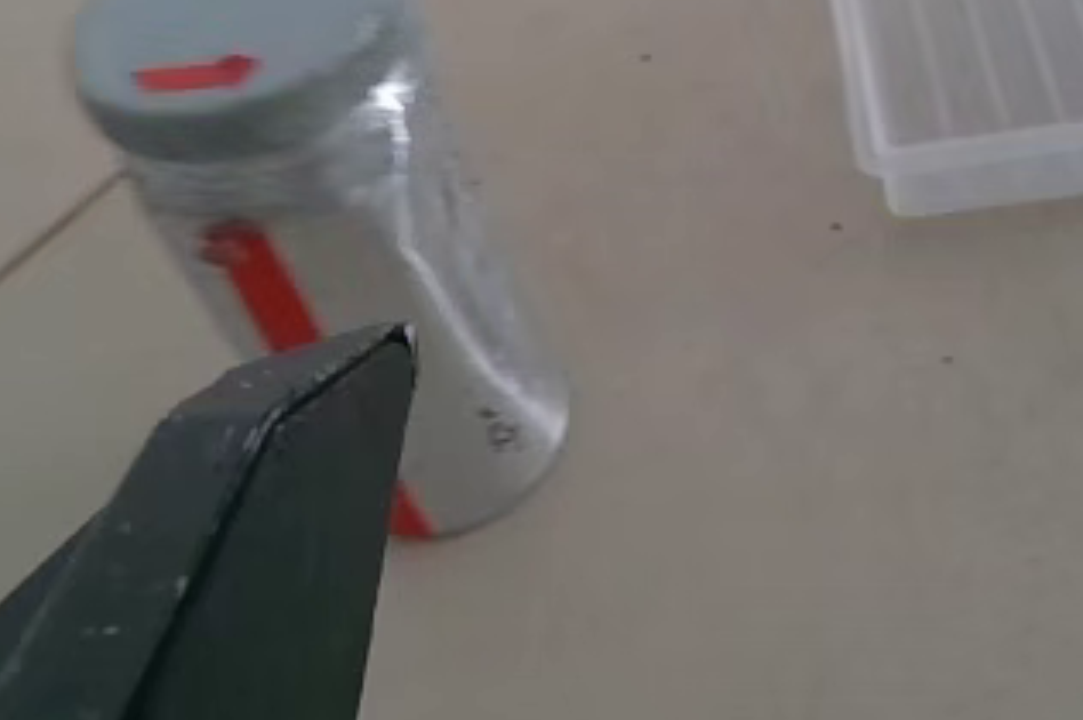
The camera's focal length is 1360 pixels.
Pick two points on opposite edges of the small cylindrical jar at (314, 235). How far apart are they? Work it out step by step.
Physical span ≈ 4.5 cm
Edge pixels: (205, 300), (454, 154)
Apparent span = sqrt((454 - 205)^2 + (300 - 154)^2) = 289 px
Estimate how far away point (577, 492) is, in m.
0.247
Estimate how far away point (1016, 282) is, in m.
0.264
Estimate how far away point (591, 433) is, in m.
0.255
